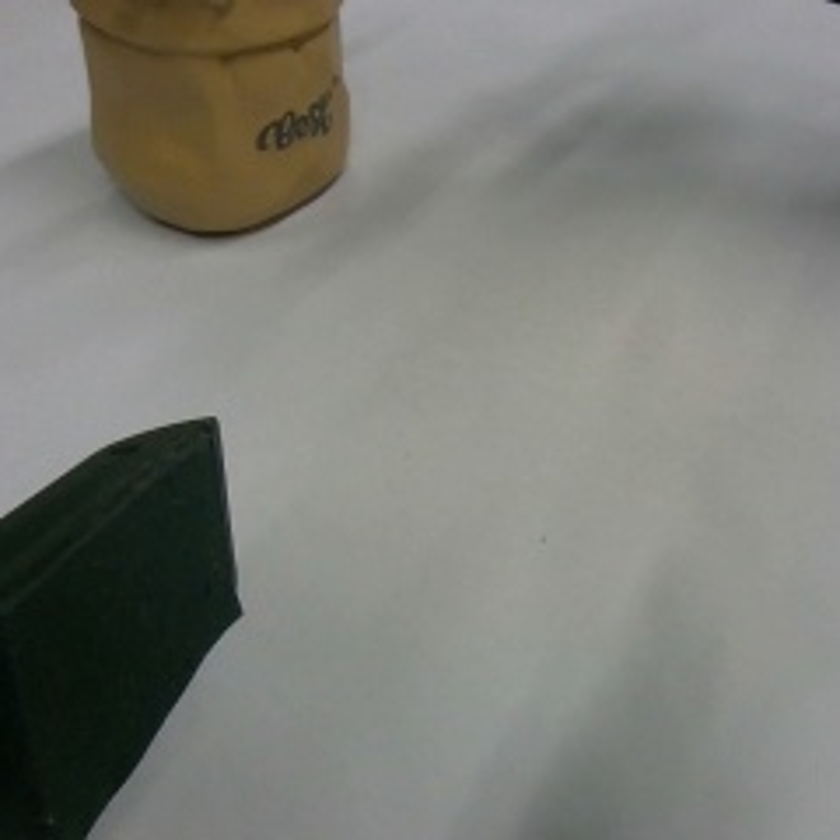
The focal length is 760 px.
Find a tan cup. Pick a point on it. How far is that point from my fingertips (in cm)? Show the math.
Where the fingertips would meet: at (596, 471), depth ≈ 11.4 cm
Tan cup: at (218, 110), depth ≈ 22.1 cm
Forward = object depth - fingertip depth = 22.1 - 11.4 = 10.7 cm
Right of the fingertips ≈ -10.1 cm
Down from the fingertips ≈ -9.8 cm
Straight-line distance = sqrt(forward^2 + right^2 + down^2) = sqrt(10.7^2 + (-10.1)^2 + (-9.8)^2) = 17.7 cm
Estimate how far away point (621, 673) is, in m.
0.169
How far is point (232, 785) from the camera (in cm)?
14.5
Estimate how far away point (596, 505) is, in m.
0.199
